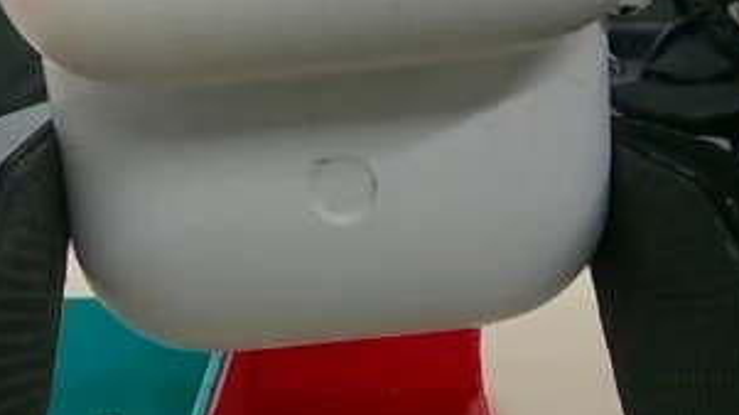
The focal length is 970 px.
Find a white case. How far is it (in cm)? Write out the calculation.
Location: (337, 74)
Opposite edges: (52, 100), (603, 32)
Size in the image = √((603 − 52)² + (100 − 32)²) = 555 px
Physical size ≈ 5.0 cm
Depth = focal length × physical size ÷ size in the image = 970 × 5.0 ÷ 555 = 8.7 cm
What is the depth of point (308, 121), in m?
0.084
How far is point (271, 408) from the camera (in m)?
0.339
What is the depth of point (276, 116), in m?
0.084
